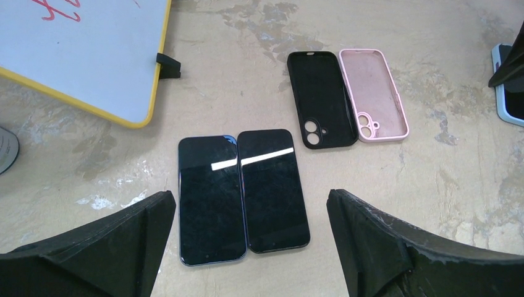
The sideways correction needed to align the end effector with the pink case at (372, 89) is 16 centimetres right.
Relative to the jaws, the side-to-side position of the bare black phone at (277, 226) is 2 centimetres right.
